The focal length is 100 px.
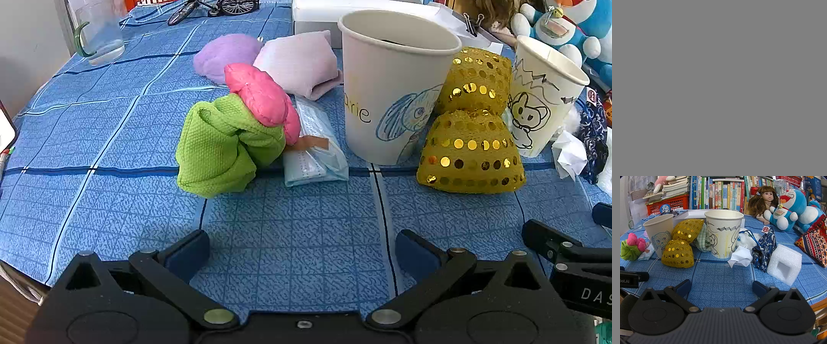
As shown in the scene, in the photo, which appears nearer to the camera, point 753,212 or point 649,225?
point 649,225

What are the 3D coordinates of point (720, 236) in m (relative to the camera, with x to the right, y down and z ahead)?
(-0.003, -0.038, 0.168)

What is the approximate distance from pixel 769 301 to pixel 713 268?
0.418ft

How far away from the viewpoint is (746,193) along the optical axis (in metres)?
0.51

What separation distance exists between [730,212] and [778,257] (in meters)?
0.14

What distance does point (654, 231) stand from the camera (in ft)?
0.50

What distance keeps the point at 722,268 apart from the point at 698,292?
2.55 inches

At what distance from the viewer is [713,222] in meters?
0.15

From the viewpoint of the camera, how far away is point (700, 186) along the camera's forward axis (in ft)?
1.58

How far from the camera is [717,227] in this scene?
15.6 centimetres

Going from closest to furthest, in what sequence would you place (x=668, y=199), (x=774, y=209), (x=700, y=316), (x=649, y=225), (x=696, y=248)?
(x=700, y=316) < (x=649, y=225) < (x=696, y=248) < (x=774, y=209) < (x=668, y=199)

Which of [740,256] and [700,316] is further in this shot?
[740,256]

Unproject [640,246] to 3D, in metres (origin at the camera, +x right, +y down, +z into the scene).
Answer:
(-0.212, -0.032, 0.180)

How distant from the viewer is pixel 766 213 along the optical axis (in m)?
0.42

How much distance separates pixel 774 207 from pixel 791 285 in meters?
0.48

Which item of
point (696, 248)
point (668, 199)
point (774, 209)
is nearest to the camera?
point (696, 248)

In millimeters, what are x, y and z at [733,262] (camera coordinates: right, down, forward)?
(21, 8, 174)

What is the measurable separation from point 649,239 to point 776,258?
0.26 meters

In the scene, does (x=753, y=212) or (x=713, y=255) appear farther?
(x=753, y=212)

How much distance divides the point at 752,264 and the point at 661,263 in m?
0.20

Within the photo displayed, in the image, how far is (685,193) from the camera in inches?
18.48

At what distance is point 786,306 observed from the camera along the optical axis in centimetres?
5.0

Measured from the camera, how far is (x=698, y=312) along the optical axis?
0.05 m
